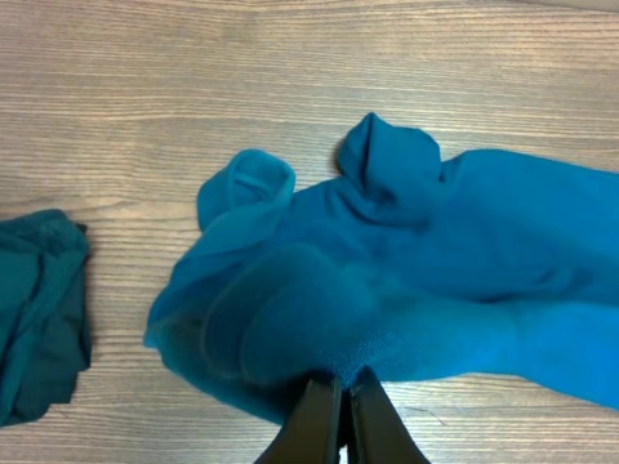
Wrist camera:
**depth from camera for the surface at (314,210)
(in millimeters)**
411 mm.

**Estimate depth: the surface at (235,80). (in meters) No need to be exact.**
0.44 m.

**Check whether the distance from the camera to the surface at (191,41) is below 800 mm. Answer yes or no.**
Yes.

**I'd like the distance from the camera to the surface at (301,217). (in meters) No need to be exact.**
0.41 m.

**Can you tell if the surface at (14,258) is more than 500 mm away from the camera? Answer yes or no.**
No.

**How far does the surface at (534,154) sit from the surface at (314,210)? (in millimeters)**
254 mm.

